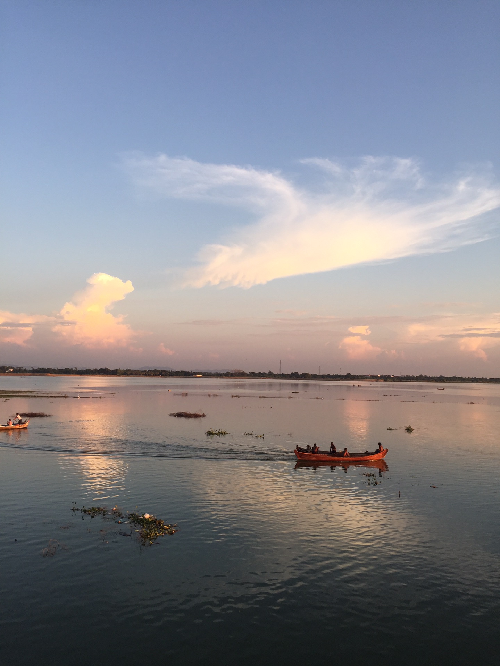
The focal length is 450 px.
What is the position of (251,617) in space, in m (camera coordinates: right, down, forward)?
(0.05, 12.57, 20.02)

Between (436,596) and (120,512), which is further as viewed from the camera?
(120,512)

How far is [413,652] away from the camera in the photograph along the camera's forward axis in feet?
59.6

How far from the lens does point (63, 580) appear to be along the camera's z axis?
22.8 metres

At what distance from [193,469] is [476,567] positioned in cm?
3016

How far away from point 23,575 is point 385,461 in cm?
4494

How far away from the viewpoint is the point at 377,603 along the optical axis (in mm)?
21625

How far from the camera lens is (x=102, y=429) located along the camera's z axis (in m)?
76.4

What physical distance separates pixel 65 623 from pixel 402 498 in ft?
98.5

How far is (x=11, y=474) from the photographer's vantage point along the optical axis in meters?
44.2

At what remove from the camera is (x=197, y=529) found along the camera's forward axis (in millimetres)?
30281

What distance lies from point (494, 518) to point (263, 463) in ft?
84.4

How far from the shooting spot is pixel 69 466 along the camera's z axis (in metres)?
48.5

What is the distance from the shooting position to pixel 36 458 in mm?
52281

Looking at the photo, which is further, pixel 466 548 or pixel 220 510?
pixel 220 510

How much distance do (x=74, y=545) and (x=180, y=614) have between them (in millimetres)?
10164

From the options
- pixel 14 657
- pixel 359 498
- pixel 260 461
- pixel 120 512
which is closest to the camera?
pixel 14 657

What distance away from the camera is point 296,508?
3591cm

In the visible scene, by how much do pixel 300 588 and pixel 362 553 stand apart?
6.29m

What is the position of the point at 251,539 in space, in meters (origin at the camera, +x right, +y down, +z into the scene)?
(0.12, 13.12, 28.78)

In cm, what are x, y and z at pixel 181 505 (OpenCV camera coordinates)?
(-539, 1359, 3569)

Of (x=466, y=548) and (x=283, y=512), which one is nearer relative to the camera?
(x=466, y=548)

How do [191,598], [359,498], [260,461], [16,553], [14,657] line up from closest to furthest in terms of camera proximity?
[14,657]
[191,598]
[16,553]
[359,498]
[260,461]
